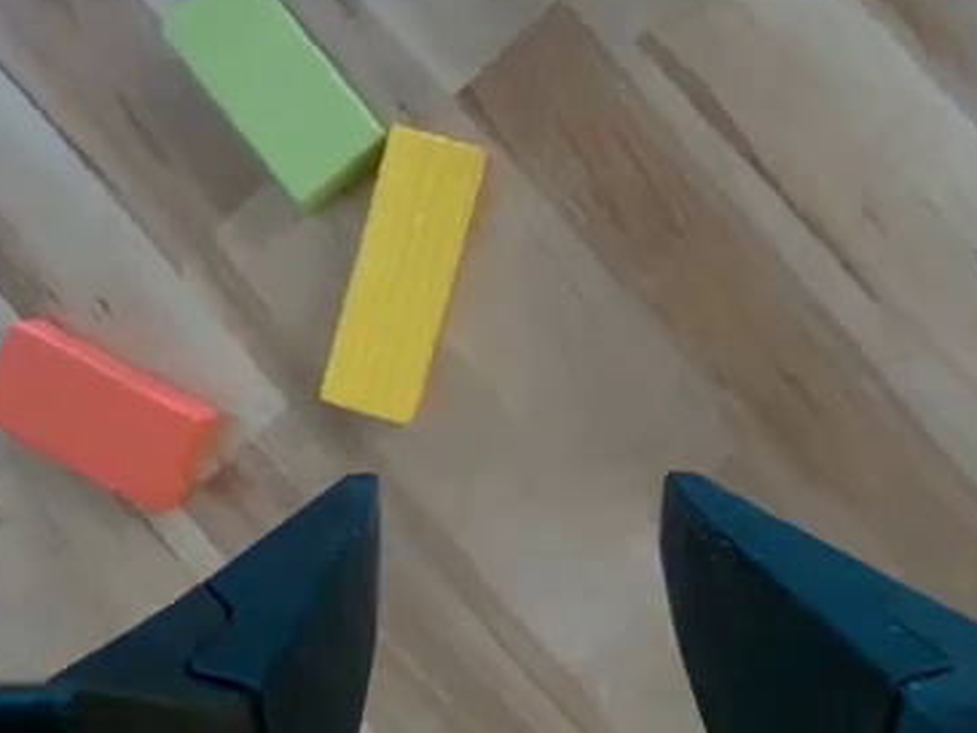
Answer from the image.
- If the camera image is displayed rotated a half-turn, which side, left or right, would the yellow bar at pixel (x=403, y=272) be on relative to the red bar at pixel (x=100, y=412)?
- Left
- Moving sideways at a steady speed, the red bar at pixel (x=100, y=412) would exit the picture slowest by heading which way, left or right?
- Right
- Would the centre of the photo get closer to the light green bar at pixel (x=269, y=81) if the light green bar at pixel (x=269, y=81) were nudged slightly leftward?
- No
- A person stands in front of the camera, facing it. Which of their hands, right or left, is farther from the light green bar at pixel (x=269, y=81)?
- Left
